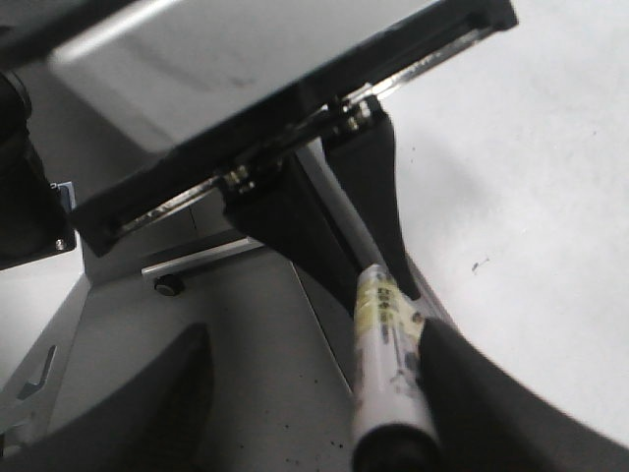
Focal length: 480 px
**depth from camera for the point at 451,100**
29.4 cm.

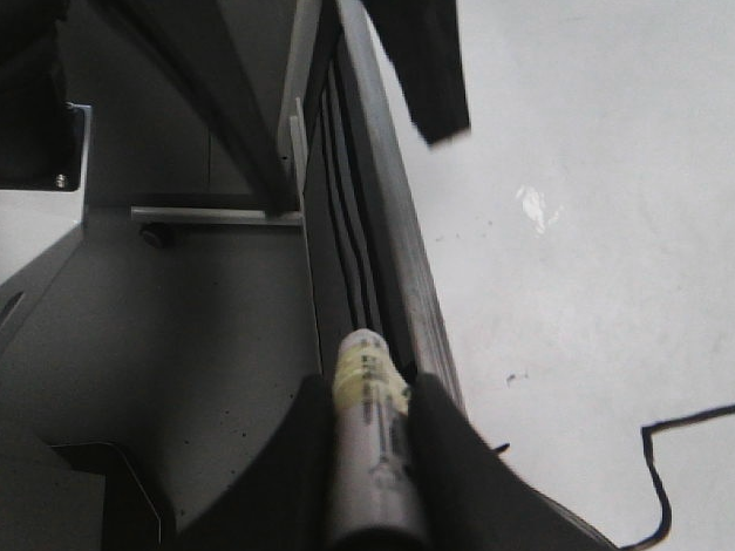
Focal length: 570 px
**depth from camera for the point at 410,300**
32.5 cm.

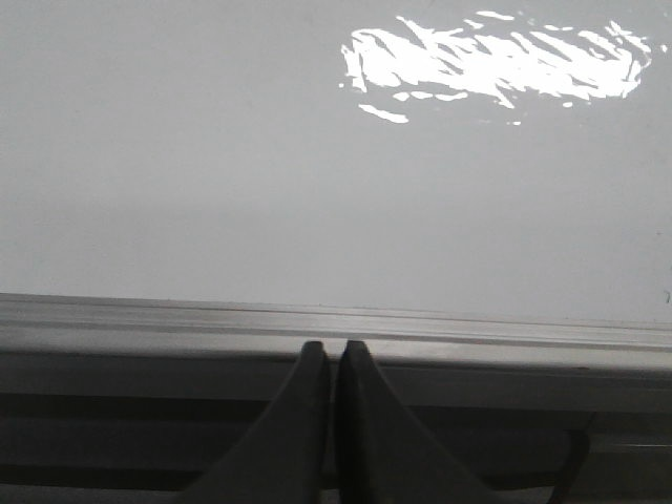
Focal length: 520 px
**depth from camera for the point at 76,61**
18.7 cm.

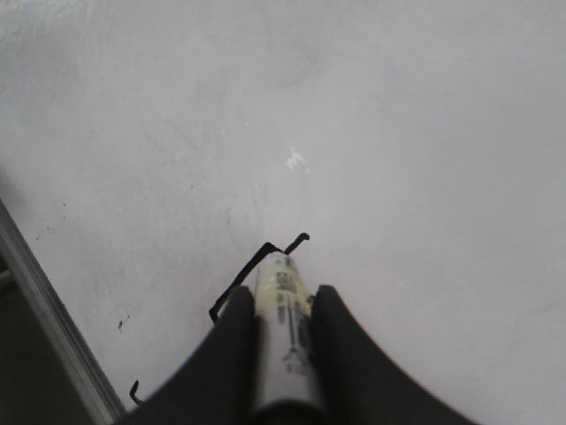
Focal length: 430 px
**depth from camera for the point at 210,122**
22.5 cm.

